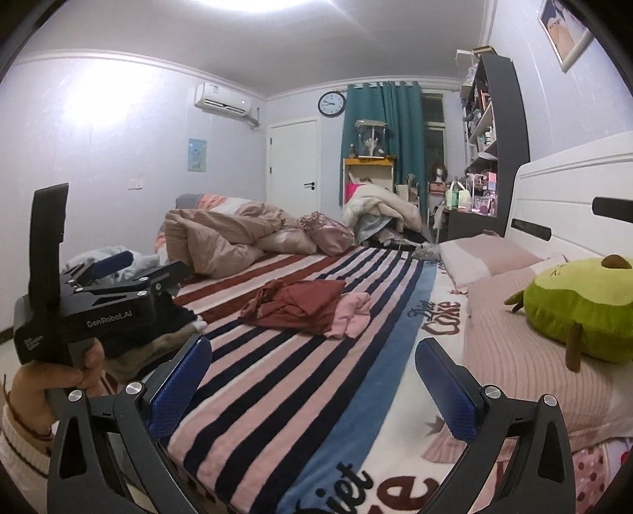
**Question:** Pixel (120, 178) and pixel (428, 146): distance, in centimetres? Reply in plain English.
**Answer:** Pixel (120, 178) and pixel (428, 146) sit about 348.1 cm from each other.

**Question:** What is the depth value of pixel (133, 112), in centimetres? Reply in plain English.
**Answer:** The camera is separated from pixel (133, 112) by 155.7 cm.

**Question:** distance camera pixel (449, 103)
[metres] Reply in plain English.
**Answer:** Pixel (449, 103) sits 2.183 m from the camera.

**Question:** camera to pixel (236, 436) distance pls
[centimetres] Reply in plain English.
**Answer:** The z-distance from the camera to pixel (236, 436) is 27.5 cm.

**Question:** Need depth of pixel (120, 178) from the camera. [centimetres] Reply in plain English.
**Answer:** Relative to the camera, pixel (120, 178) sits at a depth of 165.7 cm.

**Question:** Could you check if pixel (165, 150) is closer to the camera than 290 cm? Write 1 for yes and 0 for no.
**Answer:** 1

